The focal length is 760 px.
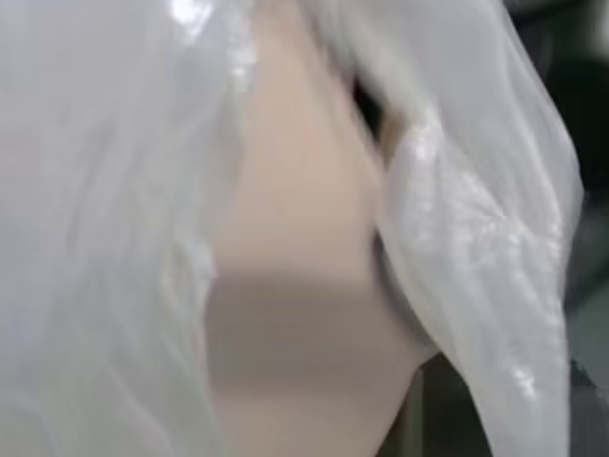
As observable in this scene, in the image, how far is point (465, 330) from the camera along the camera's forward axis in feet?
0.225

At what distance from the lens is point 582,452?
2.36 inches

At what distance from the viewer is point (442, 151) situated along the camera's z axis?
0.084 meters

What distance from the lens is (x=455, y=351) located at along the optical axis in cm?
6.9

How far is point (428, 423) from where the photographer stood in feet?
0.210

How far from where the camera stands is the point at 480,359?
6.6cm

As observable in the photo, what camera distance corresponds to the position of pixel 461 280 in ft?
0.235
